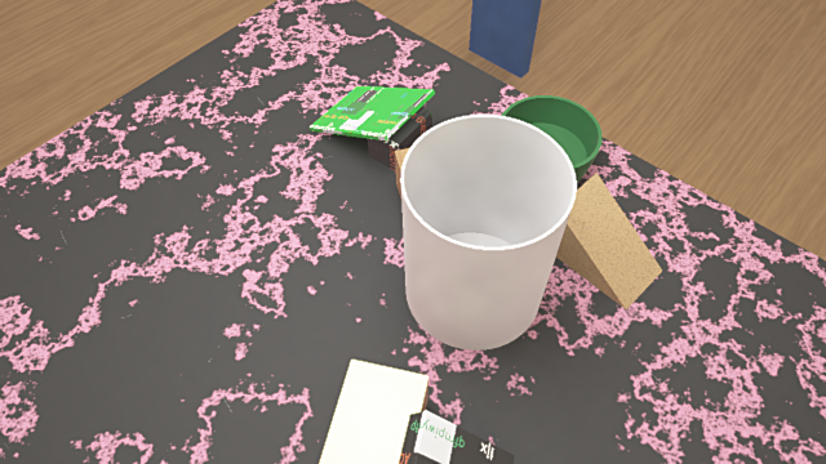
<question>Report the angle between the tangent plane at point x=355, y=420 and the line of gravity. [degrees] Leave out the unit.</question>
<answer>90</answer>
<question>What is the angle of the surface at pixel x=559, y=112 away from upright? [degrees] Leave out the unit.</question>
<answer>8</answer>
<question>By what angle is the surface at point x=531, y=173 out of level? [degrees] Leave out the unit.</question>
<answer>90</answer>
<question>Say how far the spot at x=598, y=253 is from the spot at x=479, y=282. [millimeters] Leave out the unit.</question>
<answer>157</answer>
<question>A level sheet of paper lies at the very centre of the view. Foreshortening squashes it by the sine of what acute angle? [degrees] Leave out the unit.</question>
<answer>55</answer>
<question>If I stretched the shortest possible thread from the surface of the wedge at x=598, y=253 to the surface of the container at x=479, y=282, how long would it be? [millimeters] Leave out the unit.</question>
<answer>21</answer>
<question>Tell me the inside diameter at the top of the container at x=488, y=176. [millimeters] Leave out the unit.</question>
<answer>116</answer>
